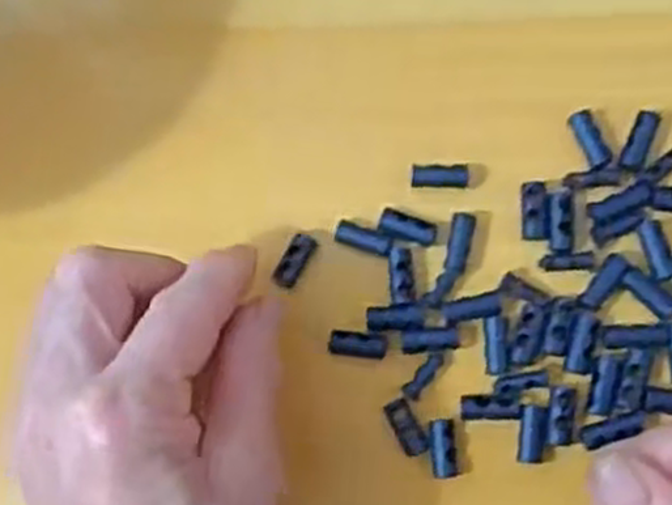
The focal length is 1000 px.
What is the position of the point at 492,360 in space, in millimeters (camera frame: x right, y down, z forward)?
(48, 34, 311)

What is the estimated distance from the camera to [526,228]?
316 mm

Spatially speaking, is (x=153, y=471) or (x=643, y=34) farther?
(x=643, y=34)

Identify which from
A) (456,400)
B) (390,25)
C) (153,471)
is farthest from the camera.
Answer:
(390,25)

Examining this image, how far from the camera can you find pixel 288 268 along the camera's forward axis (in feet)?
1.053

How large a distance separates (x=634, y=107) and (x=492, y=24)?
5.4 cm

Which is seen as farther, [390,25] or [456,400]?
[390,25]

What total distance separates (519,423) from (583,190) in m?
0.076

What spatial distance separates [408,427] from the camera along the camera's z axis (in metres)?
0.312

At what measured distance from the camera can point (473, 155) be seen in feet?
1.076

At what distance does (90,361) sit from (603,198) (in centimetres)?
16.5

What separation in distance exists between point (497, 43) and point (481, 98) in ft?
0.065

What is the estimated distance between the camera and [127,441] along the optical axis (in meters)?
0.238

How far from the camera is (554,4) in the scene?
340 mm

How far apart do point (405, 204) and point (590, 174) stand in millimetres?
58

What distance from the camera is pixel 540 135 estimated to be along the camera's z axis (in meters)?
0.326

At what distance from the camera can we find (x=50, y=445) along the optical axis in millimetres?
244

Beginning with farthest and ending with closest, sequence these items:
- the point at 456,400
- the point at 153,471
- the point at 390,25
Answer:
the point at 390,25 > the point at 456,400 > the point at 153,471

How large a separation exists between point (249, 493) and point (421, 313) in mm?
87

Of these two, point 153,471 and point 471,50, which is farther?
point 471,50

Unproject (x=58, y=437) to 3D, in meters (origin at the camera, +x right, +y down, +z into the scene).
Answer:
(-0.070, 0.046, 0.243)

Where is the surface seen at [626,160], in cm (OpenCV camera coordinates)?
(9.0, -2.8, 31.9)

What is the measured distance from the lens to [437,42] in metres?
0.340
